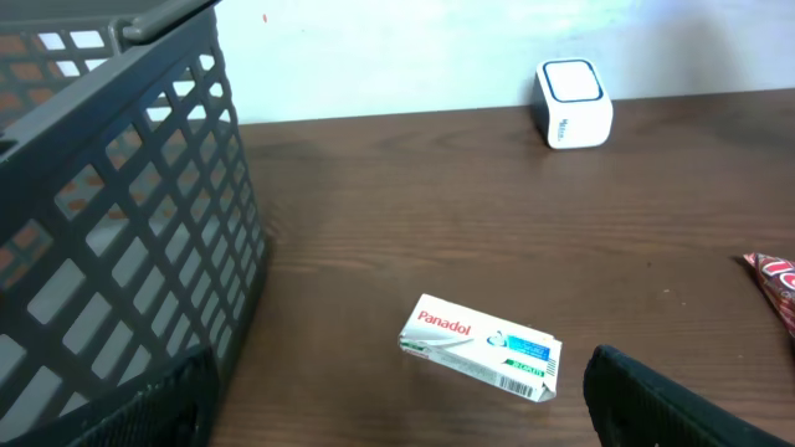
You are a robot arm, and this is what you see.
(1) How should I move, left or right, to get my gripper in line with the Panadol box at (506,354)?
Solution: Right
(2) How far past the fingertips, in the pointing direction, is the Panadol box (centimeters)? A rough figure will do. Say it as you would aloud.
Solution: Eighteen centimetres
